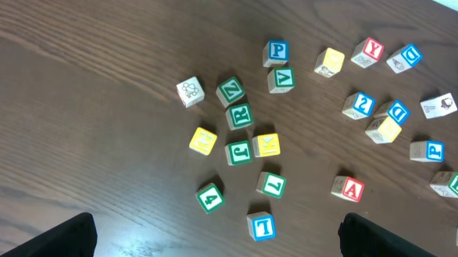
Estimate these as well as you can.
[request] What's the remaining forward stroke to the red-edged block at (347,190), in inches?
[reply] around 9.0 in
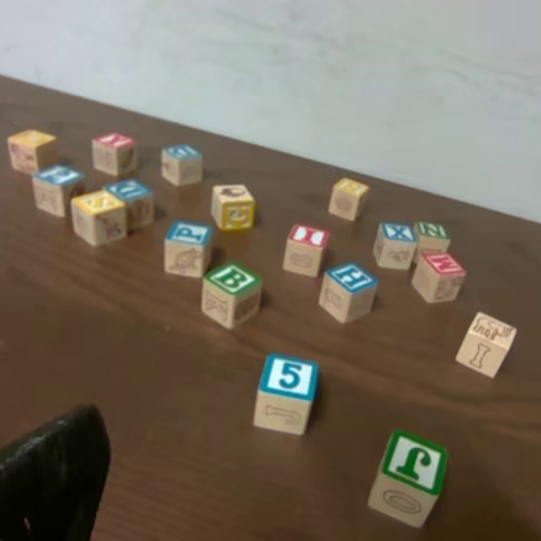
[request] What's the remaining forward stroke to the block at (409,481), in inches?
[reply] around 3.9 in
